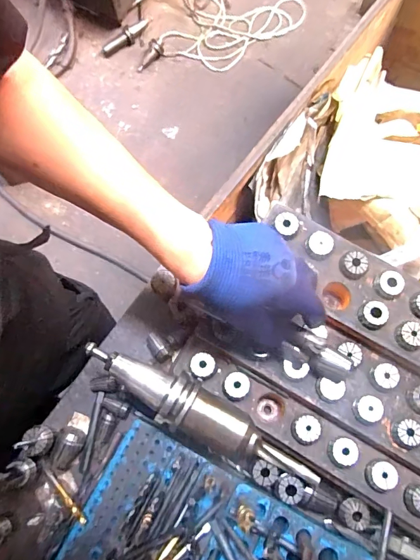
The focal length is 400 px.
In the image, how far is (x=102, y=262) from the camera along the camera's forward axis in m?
1.373

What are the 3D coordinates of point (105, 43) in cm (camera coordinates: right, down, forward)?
(-39.9, -90.1, 162.0)

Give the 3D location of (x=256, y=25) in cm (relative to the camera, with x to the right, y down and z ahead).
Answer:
(18.5, -99.6, 164.6)

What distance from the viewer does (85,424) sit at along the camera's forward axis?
0.468m

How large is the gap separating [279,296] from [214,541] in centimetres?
26.4

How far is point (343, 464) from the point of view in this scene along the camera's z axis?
402 millimetres

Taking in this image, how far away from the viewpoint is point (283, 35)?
1596mm

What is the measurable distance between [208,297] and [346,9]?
5.783 feet

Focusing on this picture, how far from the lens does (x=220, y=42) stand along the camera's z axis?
1592 millimetres

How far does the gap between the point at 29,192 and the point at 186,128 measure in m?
0.616

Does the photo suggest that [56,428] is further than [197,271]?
Yes

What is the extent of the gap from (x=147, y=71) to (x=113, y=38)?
0.172 meters

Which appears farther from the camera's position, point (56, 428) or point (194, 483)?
point (56, 428)

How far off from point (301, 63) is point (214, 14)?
15.91 inches

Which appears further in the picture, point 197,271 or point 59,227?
point 59,227

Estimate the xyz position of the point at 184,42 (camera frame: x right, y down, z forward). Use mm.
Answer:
(-97, -904, 1610)

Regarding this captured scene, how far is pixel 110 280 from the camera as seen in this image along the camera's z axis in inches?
53.68

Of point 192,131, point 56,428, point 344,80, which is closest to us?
point 56,428

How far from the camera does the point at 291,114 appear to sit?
758 millimetres

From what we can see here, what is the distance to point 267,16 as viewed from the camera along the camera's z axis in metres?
1.637

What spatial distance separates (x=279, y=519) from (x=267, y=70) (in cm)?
155.6

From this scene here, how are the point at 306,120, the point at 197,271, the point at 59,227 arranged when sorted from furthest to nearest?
the point at 59,227 → the point at 306,120 → the point at 197,271

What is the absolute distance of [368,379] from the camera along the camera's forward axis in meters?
0.430
